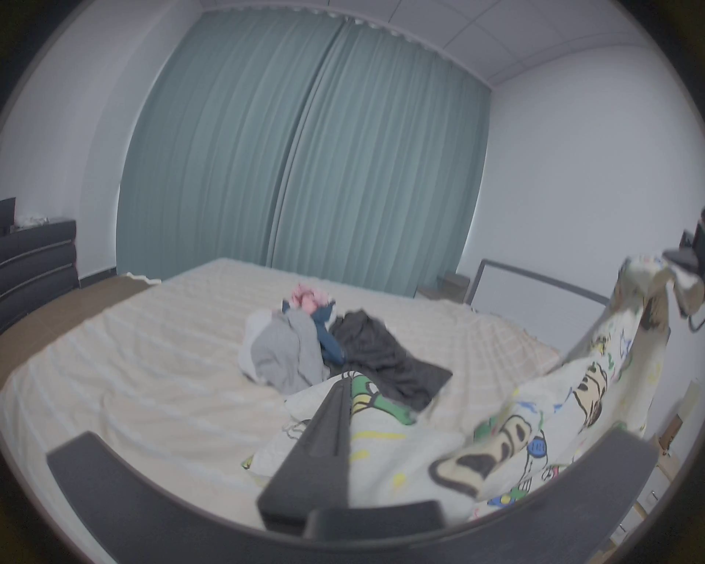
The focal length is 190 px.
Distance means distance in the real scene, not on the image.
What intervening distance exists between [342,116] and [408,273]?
1.440 metres

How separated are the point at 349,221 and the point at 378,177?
1.400ft

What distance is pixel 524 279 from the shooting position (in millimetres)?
1024

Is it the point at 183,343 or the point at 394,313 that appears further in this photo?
the point at 394,313

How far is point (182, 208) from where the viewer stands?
1.162 metres

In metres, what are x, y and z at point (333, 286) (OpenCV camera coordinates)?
(-0.115, 0.029, 1.163)

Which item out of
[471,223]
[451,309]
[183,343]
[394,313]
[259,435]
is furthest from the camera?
[471,223]

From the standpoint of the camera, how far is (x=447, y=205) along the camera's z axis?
62.28 inches

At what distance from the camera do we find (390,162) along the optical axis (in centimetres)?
137.1

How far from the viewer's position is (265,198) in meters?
1.276

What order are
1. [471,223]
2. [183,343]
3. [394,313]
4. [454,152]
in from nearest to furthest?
[183,343]
[394,313]
[454,152]
[471,223]

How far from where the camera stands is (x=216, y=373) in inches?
12.65

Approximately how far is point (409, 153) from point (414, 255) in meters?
0.891

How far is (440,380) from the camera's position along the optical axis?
421 mm

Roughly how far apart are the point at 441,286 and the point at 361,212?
1.072m

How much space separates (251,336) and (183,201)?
5.130ft

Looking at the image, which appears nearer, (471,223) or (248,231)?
(248,231)

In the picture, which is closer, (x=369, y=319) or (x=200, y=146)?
(x=369, y=319)

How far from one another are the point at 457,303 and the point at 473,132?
5.659 feet

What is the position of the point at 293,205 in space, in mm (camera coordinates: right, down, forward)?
(-442, -568, 1329)

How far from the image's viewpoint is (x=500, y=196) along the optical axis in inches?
51.64

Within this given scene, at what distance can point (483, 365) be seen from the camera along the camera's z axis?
0.600 m

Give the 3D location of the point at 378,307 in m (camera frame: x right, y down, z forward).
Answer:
(0.137, 0.137, 0.989)
